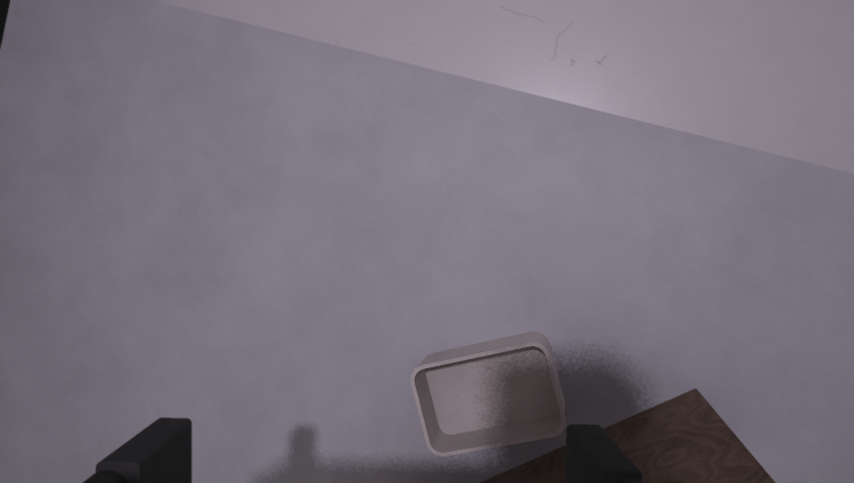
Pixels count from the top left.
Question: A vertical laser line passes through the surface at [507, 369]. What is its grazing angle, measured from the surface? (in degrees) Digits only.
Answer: 90

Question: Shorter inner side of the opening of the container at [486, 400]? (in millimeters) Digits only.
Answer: 44

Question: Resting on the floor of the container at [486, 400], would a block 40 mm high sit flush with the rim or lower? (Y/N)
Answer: N

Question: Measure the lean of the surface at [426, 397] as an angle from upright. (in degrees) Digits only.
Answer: 1

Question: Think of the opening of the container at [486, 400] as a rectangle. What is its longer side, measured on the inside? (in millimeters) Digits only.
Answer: 67

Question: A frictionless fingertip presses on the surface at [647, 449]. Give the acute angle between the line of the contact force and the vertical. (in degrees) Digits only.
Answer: 90

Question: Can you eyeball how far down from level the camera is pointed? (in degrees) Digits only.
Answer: 78

